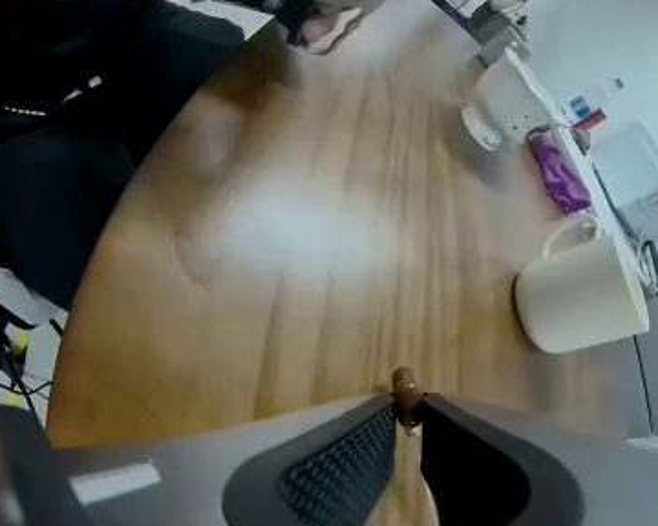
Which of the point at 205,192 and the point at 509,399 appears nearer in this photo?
the point at 205,192

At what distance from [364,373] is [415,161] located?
0.522 feet

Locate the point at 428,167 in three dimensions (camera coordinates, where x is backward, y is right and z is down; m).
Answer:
(-0.205, 0.077, -0.078)

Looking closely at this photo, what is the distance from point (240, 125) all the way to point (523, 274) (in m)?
0.223

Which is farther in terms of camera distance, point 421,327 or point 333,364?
point 421,327

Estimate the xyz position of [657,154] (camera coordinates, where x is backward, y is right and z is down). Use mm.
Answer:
(-444, 997, -374)

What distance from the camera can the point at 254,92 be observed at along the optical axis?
157 millimetres

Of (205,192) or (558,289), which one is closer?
(205,192)

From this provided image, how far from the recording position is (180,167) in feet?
0.404

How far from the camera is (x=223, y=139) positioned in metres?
0.137

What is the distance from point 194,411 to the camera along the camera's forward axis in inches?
3.63

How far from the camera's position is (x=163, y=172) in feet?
0.390

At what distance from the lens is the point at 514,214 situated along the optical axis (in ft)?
0.817

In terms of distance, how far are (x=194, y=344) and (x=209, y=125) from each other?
0.344 feet

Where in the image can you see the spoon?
(401, 395)

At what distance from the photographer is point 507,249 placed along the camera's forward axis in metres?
0.215

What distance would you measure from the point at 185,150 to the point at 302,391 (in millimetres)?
119

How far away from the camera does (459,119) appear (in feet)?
0.882
